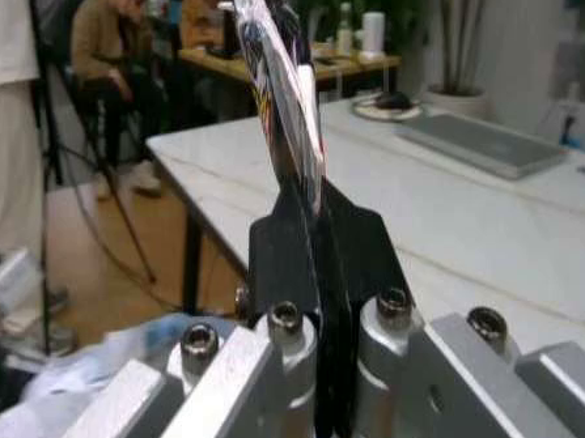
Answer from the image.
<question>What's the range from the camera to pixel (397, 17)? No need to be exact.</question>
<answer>300cm</answer>
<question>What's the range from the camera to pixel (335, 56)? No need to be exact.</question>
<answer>209cm</answer>
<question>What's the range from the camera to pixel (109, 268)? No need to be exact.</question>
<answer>210cm</answer>
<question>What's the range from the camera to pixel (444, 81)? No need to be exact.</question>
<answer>282cm</answer>
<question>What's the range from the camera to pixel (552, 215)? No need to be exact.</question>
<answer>72cm</answer>
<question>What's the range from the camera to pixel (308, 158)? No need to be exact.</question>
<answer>13cm</answer>
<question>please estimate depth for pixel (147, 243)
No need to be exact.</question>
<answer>228cm</answer>
